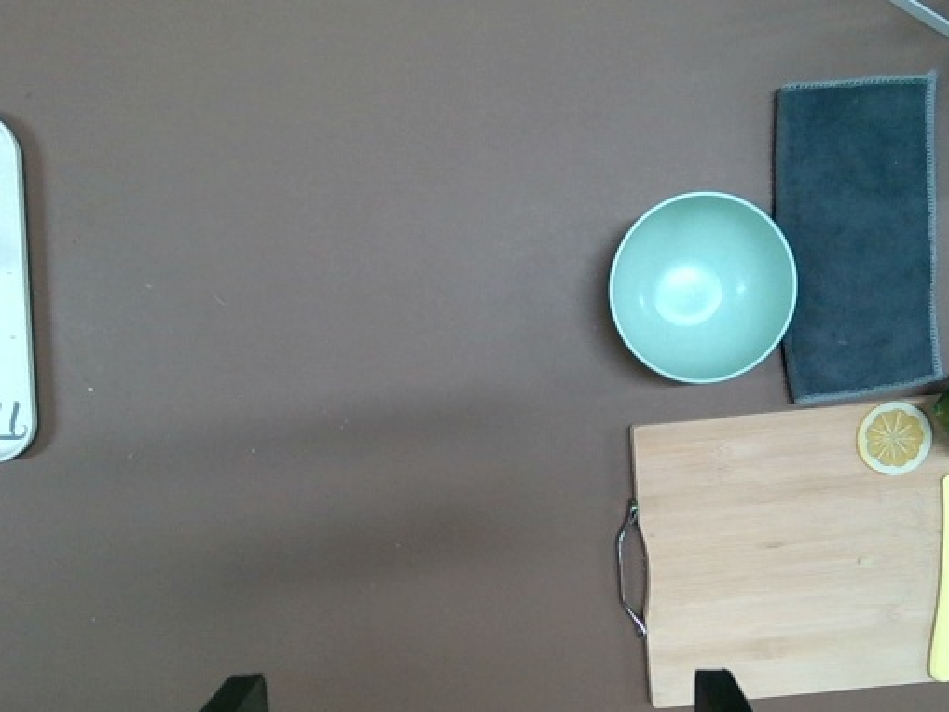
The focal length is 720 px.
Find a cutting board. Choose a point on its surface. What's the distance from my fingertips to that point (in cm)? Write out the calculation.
Where the fingertips would meet: pixel (484, 683), depth ≈ 16.4 cm
Cutting board: pixel (808, 560), depth ≈ 57.6 cm
Forward = object depth - fingertip depth = 57.6 - 16.4 = 41.2 cm
Right of the fingertips ≈ 23.2 cm
Down from the fingertips ≈ 5.2 cm
Straight-line distance = √(forward² + right² + down²) = √(41.2² + 23.2² + 5.2²) = 47.6 cm
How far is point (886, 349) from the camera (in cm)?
56.3
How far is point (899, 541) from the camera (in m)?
0.575
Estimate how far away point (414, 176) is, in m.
0.544
